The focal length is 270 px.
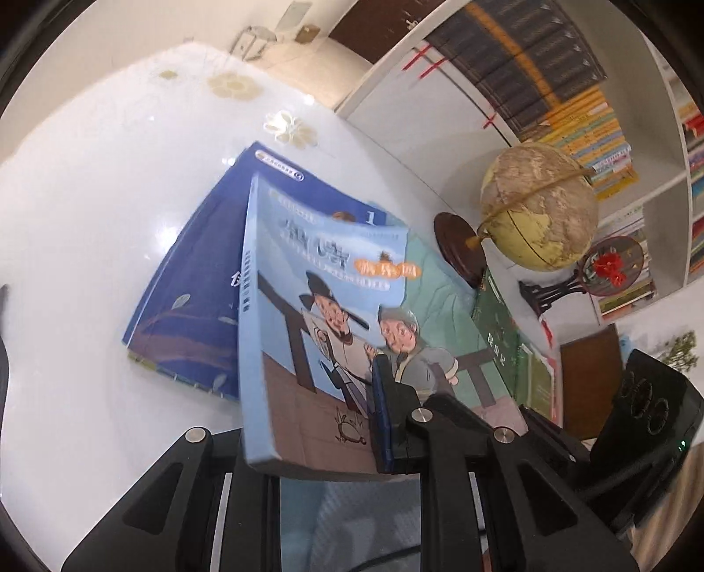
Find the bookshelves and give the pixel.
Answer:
(585,115)

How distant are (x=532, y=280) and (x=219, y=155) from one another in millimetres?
684

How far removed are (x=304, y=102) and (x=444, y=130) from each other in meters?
0.218

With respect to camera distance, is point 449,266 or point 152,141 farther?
point 449,266

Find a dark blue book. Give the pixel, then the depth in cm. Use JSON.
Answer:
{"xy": [198, 299], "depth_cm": 16.3}

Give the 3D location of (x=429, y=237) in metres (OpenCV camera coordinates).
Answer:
(0.118, -0.081, 0.380)

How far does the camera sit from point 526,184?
0.801ft

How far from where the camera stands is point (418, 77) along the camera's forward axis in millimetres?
283

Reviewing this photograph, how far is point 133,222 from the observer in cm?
15.3

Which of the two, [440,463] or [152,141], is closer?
[440,463]

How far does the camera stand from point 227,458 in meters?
0.062

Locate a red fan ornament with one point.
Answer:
(612,269)

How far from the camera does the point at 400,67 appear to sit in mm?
277

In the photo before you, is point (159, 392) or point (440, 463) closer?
point (440, 463)

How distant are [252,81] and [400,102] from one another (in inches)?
8.68

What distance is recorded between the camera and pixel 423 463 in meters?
0.064

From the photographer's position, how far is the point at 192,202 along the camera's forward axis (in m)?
0.189

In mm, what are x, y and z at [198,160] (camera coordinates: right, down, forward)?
(-141, -124, 204)

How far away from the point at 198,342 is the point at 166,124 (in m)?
0.227

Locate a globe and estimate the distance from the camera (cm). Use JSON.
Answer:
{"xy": [537, 211], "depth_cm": 24.5}

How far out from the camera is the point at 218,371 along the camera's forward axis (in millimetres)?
152
